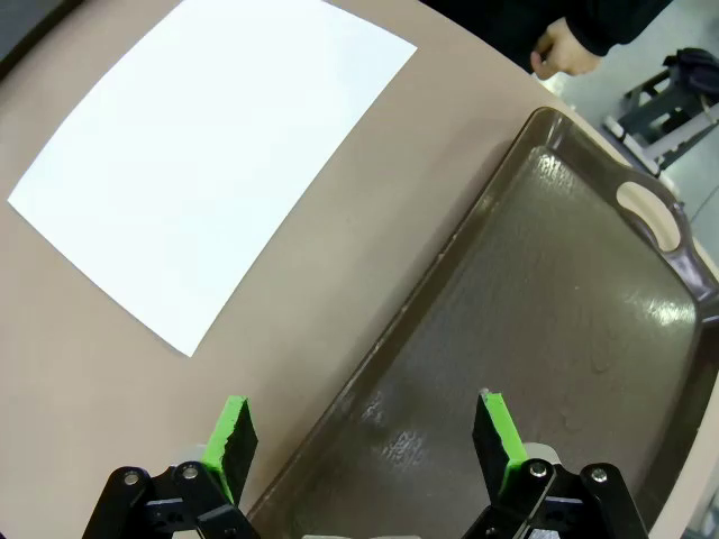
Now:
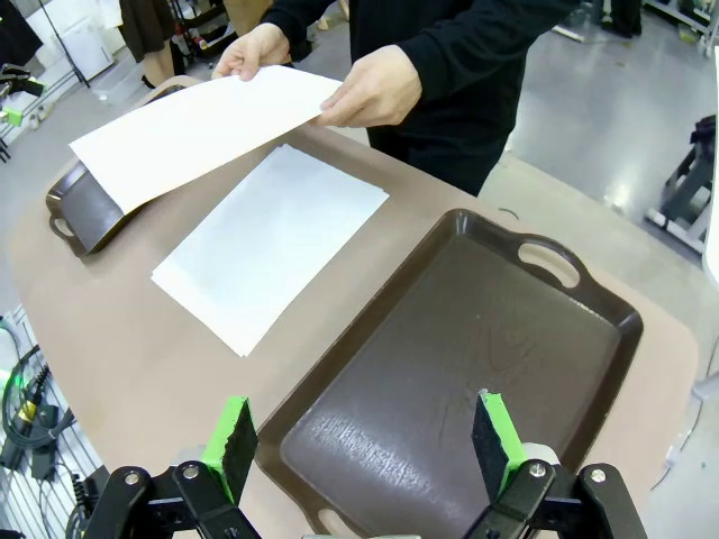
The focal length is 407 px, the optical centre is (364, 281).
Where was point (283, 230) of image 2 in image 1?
[245, 102]
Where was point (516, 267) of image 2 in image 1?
[610, 210]
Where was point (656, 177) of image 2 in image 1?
[615, 85]
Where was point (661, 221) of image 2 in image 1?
[618, 133]
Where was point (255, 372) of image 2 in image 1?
[216, 387]
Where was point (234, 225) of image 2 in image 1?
[151, 91]
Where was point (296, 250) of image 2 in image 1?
[271, 142]
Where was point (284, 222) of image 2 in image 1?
[247, 88]
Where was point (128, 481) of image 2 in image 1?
on the gripper
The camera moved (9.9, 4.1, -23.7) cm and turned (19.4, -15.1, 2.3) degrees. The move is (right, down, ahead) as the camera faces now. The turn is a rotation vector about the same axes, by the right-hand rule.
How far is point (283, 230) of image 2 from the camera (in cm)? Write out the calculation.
Same point in image 1: (245, 102)
Lens distortion: too large to triangulate
Depth by eye ≈ 55.0 cm
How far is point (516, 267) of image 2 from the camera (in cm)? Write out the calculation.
Same point in image 1: (610, 210)
Lens distortion: too large to triangulate
Depth by eye ≈ 47.9 cm
